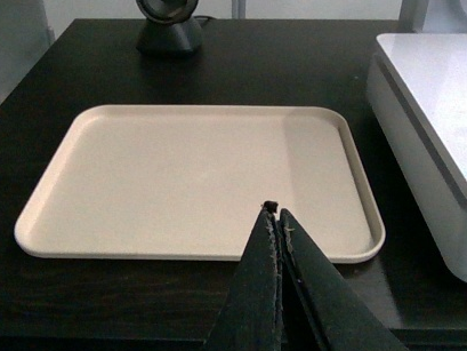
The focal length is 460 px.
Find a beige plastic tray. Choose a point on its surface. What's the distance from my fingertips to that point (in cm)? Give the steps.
Where the fingertips would meet: pixel (274, 223), depth ≈ 10.0 cm
Beige plastic tray: pixel (142, 181), depth ≈ 44.2 cm
Forward = object depth - fingertip depth = 44.2 - 10.0 = 34.2 cm
Right of the fingertips ≈ -9.8 cm
Down from the fingertips ≈ 3.7 cm
Straight-line distance = √(forward² + right² + down²) = √(34.2² + (-9.8)² + 3.7²) = 35.8 cm
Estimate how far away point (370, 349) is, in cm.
6.3
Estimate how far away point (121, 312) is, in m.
0.325
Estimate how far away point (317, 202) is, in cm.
41.1
